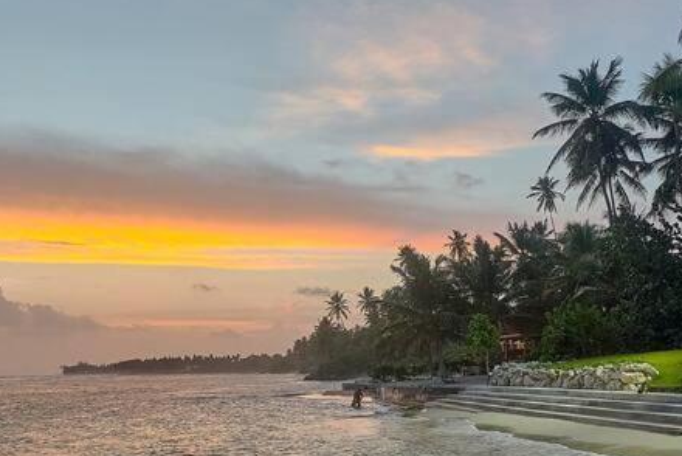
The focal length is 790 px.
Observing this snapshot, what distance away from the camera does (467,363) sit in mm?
56267

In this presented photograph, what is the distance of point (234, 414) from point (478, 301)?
2221cm

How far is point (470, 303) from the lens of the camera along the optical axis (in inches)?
2193

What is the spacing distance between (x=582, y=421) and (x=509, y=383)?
1341 centimetres

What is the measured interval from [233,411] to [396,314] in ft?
78.2

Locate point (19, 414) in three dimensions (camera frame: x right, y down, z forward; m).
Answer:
(-15.34, 9.41, 42.57)

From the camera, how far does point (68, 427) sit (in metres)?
32.0

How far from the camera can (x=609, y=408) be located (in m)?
21.0

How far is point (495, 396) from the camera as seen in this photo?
99.6 feet

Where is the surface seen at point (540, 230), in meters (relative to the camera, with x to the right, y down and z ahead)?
(14.86, 0.13, 57.09)

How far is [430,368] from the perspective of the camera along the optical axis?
6252cm

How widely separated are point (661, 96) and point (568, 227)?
1500 cm

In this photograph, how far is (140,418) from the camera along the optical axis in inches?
1427

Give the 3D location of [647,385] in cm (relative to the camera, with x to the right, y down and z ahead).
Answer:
(932, 480, 2244)

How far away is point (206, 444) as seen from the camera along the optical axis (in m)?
22.0

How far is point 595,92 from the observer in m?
39.6
